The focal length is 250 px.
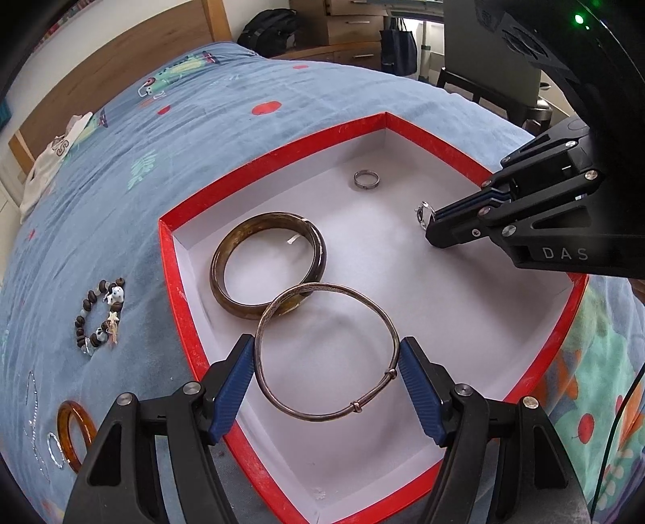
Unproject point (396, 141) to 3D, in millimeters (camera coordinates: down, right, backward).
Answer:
(-115, 60, -187)

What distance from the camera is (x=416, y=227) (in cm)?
15.6

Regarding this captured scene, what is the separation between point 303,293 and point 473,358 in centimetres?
10.0

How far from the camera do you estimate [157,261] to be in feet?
0.515

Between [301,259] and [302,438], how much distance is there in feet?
0.331

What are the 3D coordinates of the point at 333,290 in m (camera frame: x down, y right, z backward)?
(0.008, 0.003, -0.128)

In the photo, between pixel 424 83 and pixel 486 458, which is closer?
pixel 486 458

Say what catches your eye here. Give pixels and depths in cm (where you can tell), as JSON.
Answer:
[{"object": "thin silver bangle", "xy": [327, 350]}, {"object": "dark bangle", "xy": [268, 266]}, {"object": "red box", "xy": [177, 258], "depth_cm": 14.0}]

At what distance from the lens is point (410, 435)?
0.097m

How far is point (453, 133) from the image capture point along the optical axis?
0.206 metres

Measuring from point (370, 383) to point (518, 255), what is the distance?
0.090m

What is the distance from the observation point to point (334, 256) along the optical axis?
150mm

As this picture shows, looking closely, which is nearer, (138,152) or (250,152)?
(250,152)

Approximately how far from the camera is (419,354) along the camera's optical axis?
0.301ft

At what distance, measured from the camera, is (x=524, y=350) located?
0.106m

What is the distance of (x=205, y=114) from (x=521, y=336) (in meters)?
0.493

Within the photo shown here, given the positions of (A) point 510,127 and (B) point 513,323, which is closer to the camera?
(B) point 513,323

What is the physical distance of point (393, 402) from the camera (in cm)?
10.6
